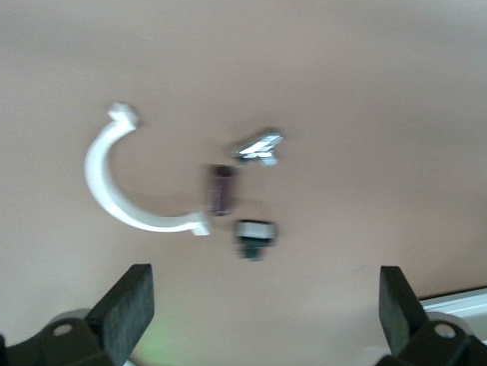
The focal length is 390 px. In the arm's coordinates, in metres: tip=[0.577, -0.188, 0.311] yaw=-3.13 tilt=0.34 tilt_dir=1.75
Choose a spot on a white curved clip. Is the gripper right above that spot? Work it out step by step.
White curved clip: pixel (102, 186)
Going straight down, the gripper lands at: (264, 84)
Error right in the image ≈ -0.207 m
Error up in the image ≈ -0.119 m
Image right, in the arm's axes = (cos(yaw), sin(yaw)) = (cos(-3.13), sin(-3.13)) = (-1.000, -0.012)
Image up, in the arm's axes = (-sin(yaw), cos(yaw)) = (0.012, -1.000)
Move = error right × image right + error up × image up = -0.207 × (-1.000, -0.012) + (-0.119) × (0.012, -1.000) = (0.206, 0.121) m
New position = tip + move = (0.577, -0.188) + (0.206, 0.121) = (0.783, -0.067) m
Distance to move = √(0.206² + 0.121²) = 0.239 m
Lined up (within 0.02 m)? 0.239 ≥ 0.02, so no
